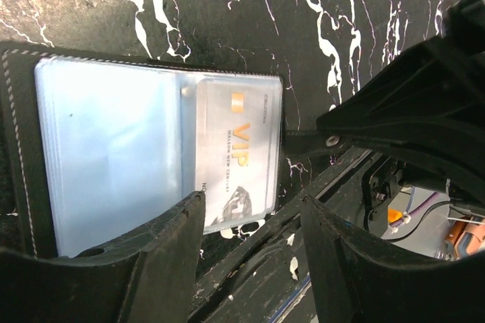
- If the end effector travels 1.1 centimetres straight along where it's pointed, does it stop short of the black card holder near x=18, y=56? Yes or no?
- Yes
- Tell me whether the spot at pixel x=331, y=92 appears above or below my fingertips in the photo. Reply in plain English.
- In the photo, the spot at pixel x=331, y=92 is above the fingertips.
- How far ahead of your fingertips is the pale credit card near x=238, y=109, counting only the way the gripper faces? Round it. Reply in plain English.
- Only counting the approach direction, the pale credit card near x=238, y=109 is forward of the fingertip plane by 6 centimetres.
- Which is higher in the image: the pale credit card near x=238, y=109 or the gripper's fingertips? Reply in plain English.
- The pale credit card near x=238, y=109 is higher in the image.
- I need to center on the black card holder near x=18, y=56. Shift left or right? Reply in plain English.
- Measured against the claw, the black card holder near x=18, y=56 lies left.
